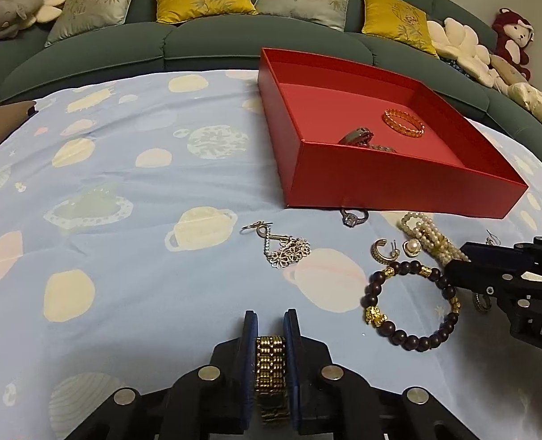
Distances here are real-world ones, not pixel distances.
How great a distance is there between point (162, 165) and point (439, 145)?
0.310 meters

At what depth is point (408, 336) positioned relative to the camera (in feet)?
0.394

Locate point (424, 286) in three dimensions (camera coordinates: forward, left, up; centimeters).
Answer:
(14.8, -9.5, -3.9)

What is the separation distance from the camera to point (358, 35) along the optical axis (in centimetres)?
97.5

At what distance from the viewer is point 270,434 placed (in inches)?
3.44

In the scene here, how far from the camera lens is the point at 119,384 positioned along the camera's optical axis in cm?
9.1

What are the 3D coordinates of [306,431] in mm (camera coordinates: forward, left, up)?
(59, -10, -57)

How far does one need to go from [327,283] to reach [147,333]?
3.74 inches

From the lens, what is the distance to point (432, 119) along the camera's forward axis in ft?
1.054

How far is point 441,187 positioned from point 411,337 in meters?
0.116

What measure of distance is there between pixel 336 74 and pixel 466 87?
3.438 feet

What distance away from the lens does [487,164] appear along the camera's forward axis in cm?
23.0

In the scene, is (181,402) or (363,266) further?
(363,266)

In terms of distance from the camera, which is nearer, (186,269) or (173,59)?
(186,269)

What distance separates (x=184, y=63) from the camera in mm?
737

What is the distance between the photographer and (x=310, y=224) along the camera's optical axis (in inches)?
6.70

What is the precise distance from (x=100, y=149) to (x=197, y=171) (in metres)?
0.101

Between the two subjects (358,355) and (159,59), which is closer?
(358,355)

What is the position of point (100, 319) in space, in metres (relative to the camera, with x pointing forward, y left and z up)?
(0.110, 0.084, -0.046)

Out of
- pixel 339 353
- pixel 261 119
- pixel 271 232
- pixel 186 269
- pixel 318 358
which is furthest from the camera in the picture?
pixel 261 119

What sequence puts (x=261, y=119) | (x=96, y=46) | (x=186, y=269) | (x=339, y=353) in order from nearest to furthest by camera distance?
1. (x=339, y=353)
2. (x=186, y=269)
3. (x=261, y=119)
4. (x=96, y=46)

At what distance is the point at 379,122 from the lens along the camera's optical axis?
29.9cm

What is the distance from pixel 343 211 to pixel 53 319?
187 millimetres
